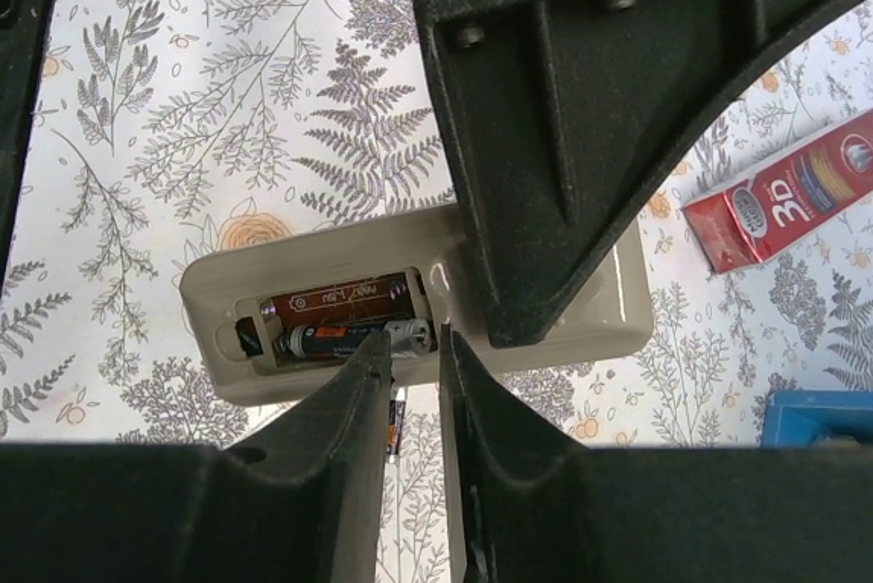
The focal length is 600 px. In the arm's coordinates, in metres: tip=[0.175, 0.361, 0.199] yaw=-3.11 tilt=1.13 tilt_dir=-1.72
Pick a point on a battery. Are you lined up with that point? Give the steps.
Battery: at (411, 337)
Where the gripper would land if lowered vertically: (403, 346)
Gap right in the image: about 0.002 m
Gap up in the image: about 0.002 m
Image right, in the arm's axes = (cos(yaw), sin(yaw)) = (cos(-3.11), sin(-3.11)) = (-1.000, -0.032)
Image up, in the arm's axes = (-sin(yaw), cos(yaw)) = (0.032, -1.000)
Move = gap right * image right + gap up * image up = 0.002 * (-1.000, -0.032) + 0.002 * (0.032, -1.000) = (-0.002, -0.002) m
Target = tip + move = (0.175, 0.361) + (-0.002, -0.002) = (0.173, 0.359) m
Length of the move = sqrt((-0.002)^2 + (-0.002)^2) = 0.003 m
Lined up (within 0.02 m)? 0.003 < 0.02, so yes
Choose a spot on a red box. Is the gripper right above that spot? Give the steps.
Red box: at (749, 218)
Where the gripper would land if lowered vertically: (403, 346)
Gap right in the image: about 0.291 m
Gap up in the image: about 0.107 m
Image right, in the arm's axes = (cos(yaw), sin(yaw)) = (cos(-3.11), sin(-3.11)) = (-1.000, -0.032)
Image up, in the arm's axes = (-sin(yaw), cos(yaw)) = (0.032, -1.000)
Move = gap right * image right + gap up * image up = 0.291 * (-1.000, -0.032) + 0.107 * (0.032, -1.000) = (-0.288, -0.116) m
Target = tip + move = (0.175, 0.361) + (-0.288, -0.116) = (-0.113, 0.245) m
Length of the move = sqrt((-0.288)^2 + (-0.116)^2) = 0.310 m
Lined up (within 0.02 m)? 0.310 >= 0.02, so no
